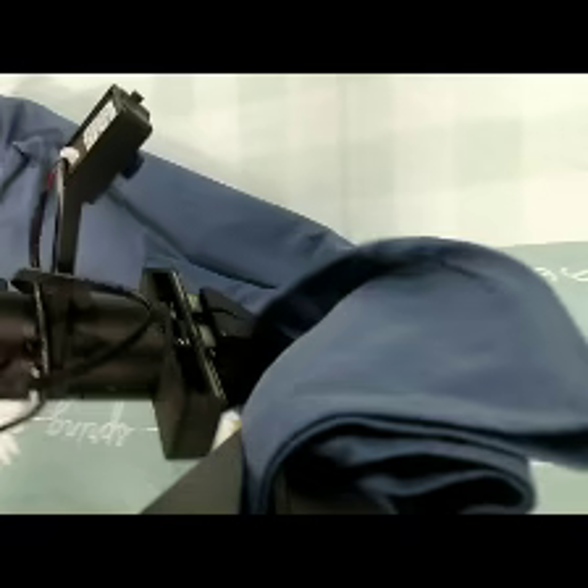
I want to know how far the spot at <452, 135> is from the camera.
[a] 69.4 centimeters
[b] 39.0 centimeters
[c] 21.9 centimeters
b
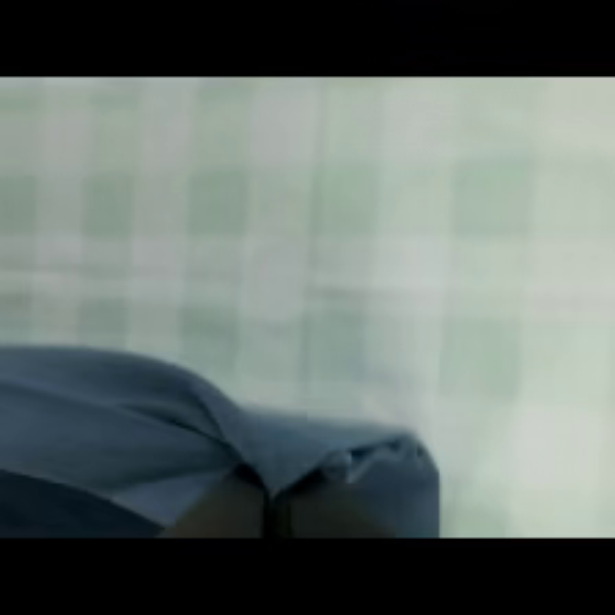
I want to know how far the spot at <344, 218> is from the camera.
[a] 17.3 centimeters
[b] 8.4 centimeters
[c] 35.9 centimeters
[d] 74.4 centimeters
c
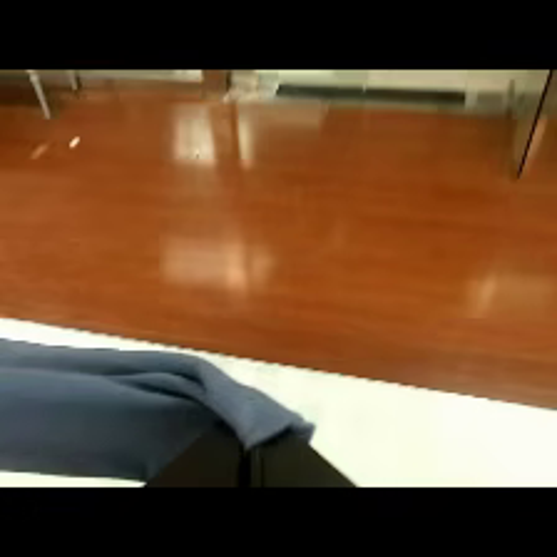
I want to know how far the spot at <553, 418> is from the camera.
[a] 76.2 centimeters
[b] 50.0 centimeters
a
